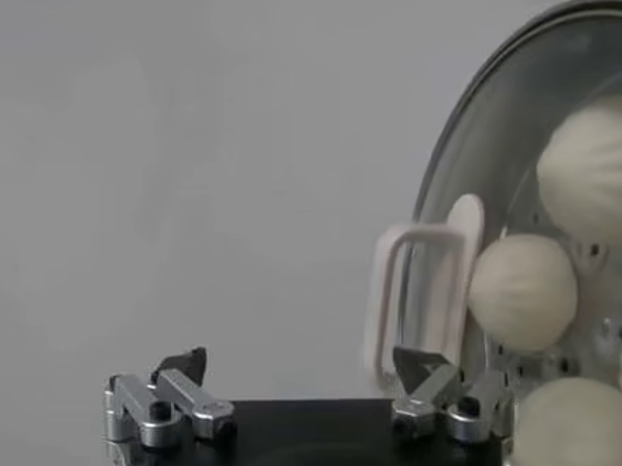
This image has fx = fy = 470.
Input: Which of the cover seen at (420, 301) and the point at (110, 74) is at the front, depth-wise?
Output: the cover seen at (420, 301)
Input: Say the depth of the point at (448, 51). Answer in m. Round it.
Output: 0.54 m
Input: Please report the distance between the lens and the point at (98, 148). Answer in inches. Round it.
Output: 20 in
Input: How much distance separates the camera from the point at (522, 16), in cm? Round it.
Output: 55 cm
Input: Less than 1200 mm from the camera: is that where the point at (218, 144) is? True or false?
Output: true
